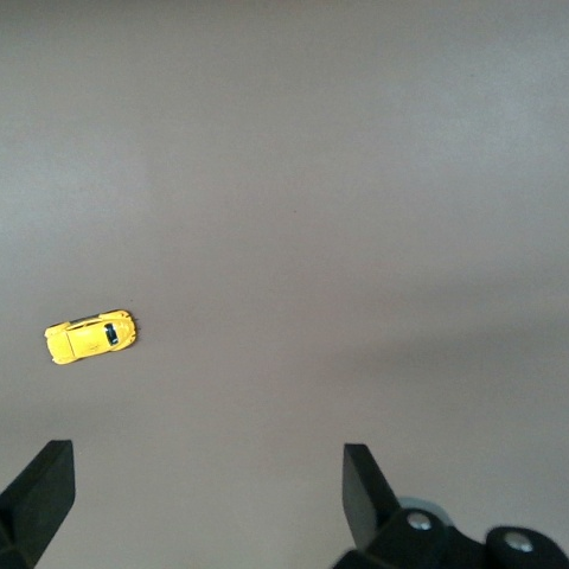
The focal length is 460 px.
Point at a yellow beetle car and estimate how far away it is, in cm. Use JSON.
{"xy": [106, 332], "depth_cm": 52.7}
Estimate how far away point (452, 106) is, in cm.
50.9
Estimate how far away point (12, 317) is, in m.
0.562
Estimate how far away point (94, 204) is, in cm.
53.8
